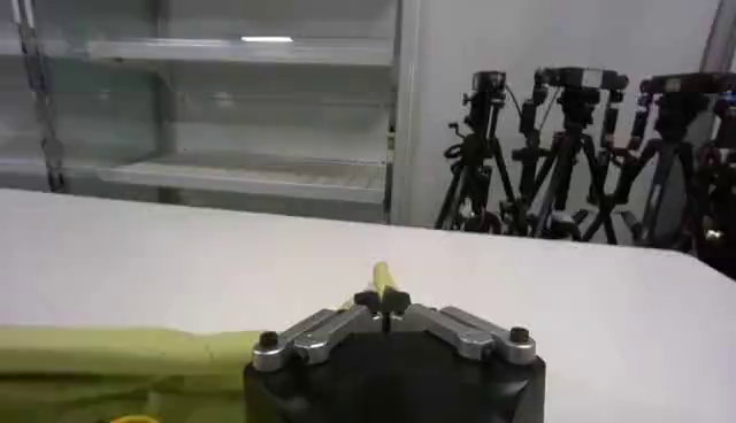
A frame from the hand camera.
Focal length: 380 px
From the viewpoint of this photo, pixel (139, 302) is 36 cm away.
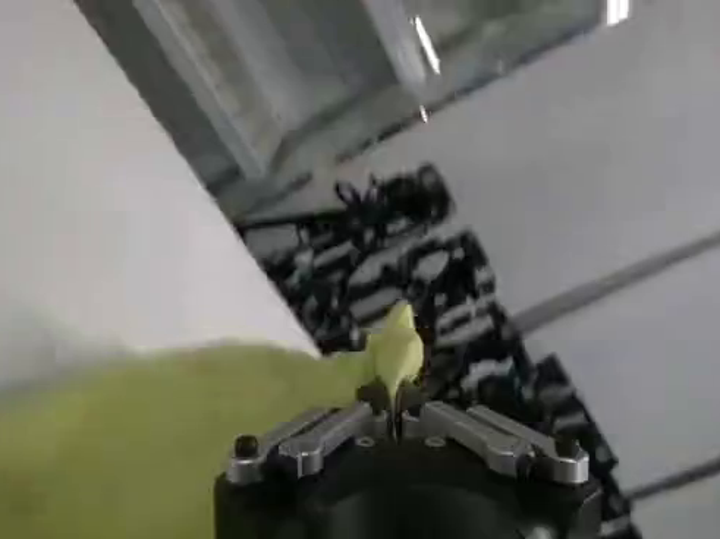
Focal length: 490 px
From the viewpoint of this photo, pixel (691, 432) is 232 cm away.
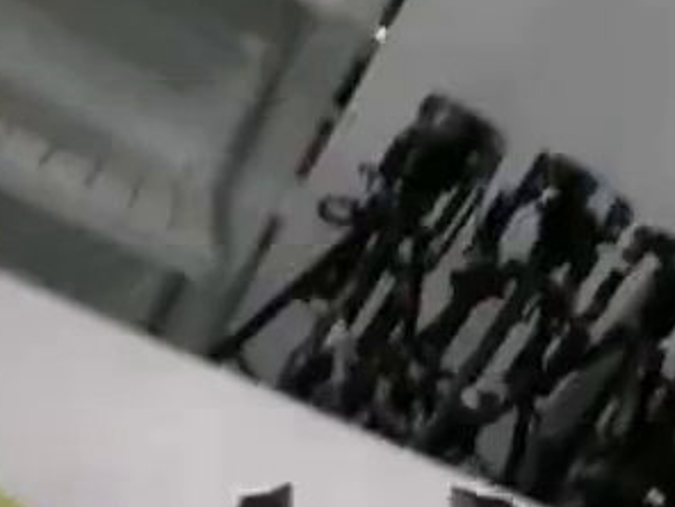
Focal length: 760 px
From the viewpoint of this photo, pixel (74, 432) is 37 cm away.
